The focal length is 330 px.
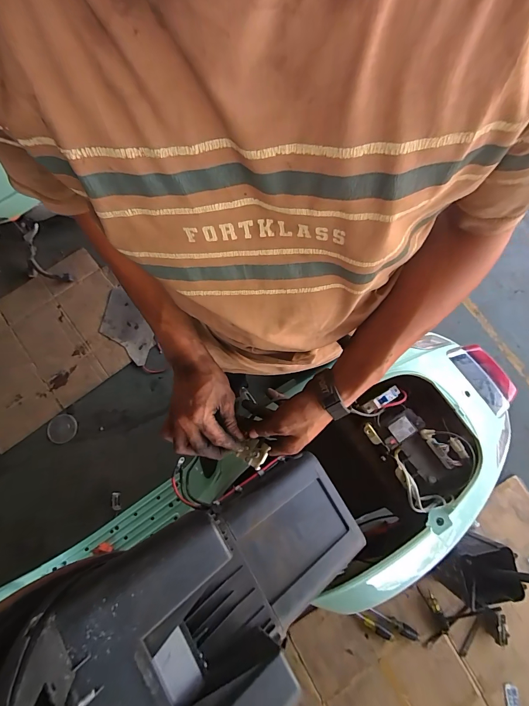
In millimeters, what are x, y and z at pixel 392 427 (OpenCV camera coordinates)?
(249, 144, 645)

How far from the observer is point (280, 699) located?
1.222 ft

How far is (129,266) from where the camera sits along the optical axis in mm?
406

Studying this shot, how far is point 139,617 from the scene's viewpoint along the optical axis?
354 mm

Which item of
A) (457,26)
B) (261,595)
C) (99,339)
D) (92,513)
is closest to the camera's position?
(457,26)

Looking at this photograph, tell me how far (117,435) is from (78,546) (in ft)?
1.748

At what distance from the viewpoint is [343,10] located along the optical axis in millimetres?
129

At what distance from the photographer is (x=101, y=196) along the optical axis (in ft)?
0.711

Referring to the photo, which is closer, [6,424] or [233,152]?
[233,152]

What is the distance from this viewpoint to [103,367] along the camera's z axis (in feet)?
4.742

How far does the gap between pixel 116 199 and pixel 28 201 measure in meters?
1.164

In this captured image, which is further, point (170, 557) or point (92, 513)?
point (92, 513)

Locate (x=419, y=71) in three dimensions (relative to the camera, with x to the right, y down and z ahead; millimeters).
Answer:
(66, -120, 142)

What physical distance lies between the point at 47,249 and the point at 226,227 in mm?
1610

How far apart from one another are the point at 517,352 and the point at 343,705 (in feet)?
5.021

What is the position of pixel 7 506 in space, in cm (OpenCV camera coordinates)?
(-100.7, 60.1, 130.5)

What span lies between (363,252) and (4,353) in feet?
5.616

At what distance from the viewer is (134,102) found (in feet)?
0.556

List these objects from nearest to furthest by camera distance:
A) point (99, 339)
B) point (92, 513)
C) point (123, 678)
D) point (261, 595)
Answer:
point (123, 678), point (261, 595), point (92, 513), point (99, 339)

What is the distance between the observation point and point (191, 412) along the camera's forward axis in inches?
15.70

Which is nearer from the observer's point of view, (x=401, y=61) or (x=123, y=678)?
(x=401, y=61)

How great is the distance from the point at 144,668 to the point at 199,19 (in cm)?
50.6

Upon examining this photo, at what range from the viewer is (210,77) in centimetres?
15.0
